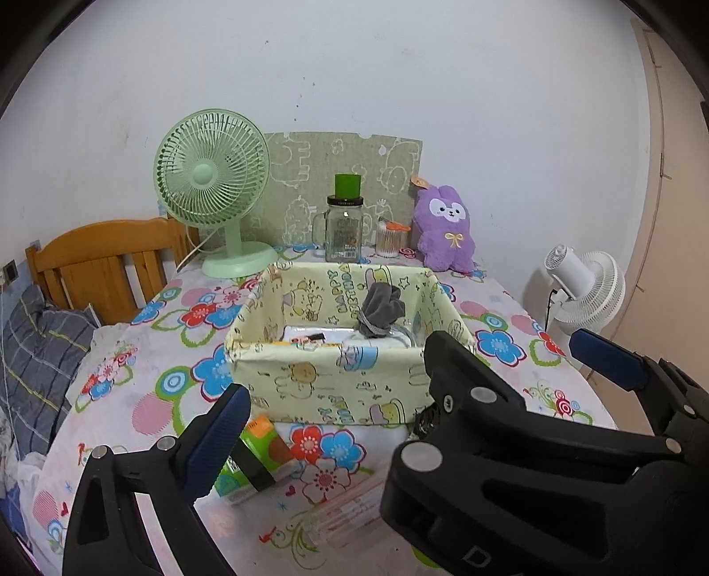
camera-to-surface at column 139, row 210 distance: 542 millimetres
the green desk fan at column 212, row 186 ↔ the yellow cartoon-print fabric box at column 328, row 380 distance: 371 millimetres
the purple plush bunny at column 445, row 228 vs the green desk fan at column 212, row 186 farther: The purple plush bunny
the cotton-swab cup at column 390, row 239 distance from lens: 599 millimetres
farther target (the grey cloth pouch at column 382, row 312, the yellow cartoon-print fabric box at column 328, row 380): The grey cloth pouch
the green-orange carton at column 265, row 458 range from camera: 185 millimetres
